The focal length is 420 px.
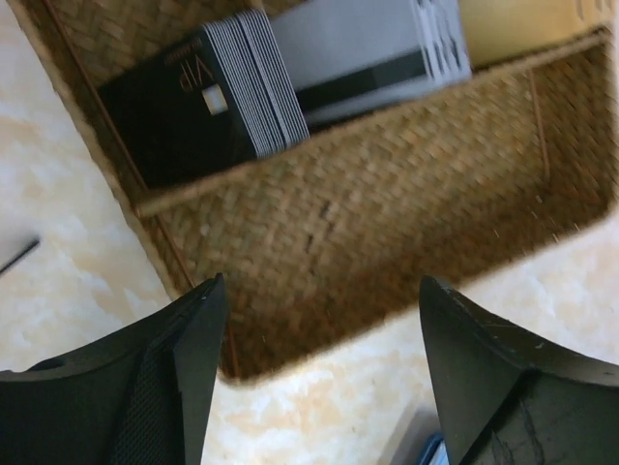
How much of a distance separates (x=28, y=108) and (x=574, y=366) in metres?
0.247

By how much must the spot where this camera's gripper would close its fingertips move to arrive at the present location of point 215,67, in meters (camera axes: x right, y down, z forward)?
(-0.042, -0.084, 0.016)

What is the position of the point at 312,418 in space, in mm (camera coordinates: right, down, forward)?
(3, 132, 298)

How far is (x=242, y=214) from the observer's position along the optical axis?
0.247 m

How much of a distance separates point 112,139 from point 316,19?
0.382ft

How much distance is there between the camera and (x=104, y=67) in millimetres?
211

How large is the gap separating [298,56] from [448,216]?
0.145m

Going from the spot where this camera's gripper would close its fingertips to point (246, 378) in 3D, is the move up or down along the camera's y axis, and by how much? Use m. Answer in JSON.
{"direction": "down", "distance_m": 0.054}

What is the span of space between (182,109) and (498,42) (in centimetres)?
16.5

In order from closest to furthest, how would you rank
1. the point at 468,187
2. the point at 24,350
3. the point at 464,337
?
the point at 464,337 → the point at 24,350 → the point at 468,187

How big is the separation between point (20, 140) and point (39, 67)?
1.48 inches

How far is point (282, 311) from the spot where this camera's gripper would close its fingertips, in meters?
0.123

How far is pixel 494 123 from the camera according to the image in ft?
0.890

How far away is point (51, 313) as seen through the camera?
23.7cm

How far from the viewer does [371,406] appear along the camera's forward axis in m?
0.308

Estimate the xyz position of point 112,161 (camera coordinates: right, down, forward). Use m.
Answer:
(-0.085, -0.031, 0.183)

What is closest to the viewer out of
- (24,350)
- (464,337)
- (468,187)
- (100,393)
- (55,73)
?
(100,393)

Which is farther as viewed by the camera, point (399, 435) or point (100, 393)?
point (399, 435)

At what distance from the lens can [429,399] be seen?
0.319m

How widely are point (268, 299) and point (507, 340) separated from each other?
19.1 centimetres

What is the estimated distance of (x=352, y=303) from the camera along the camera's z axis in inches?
9.88

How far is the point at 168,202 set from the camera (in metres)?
0.176

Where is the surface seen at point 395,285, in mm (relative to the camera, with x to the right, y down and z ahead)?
(52, 32, 253)

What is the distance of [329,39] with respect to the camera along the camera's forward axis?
0.649ft

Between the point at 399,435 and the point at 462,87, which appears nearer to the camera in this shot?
the point at 462,87

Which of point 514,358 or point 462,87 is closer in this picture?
point 514,358

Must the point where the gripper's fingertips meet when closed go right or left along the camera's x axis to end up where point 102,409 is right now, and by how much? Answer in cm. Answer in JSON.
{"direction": "left", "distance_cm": 3.7}
